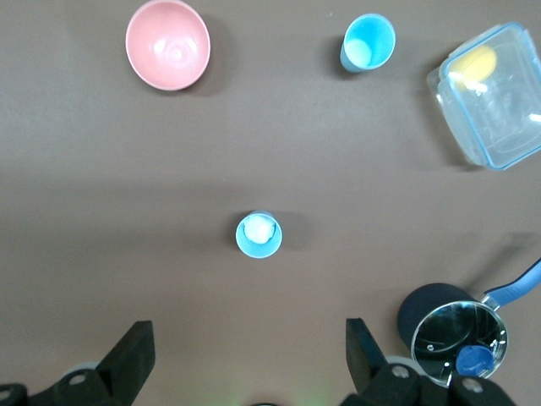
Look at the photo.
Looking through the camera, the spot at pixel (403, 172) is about 60.4 cm away.
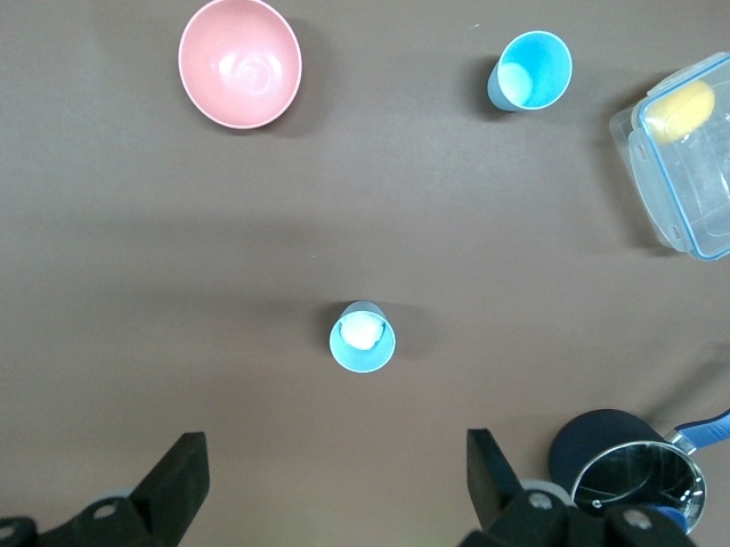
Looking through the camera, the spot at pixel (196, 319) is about 59.5 cm away.
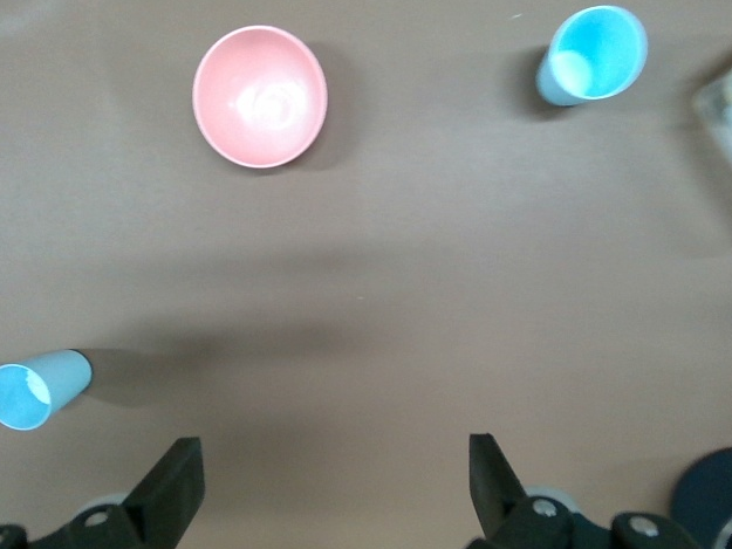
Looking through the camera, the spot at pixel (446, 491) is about 55.6 cm away.
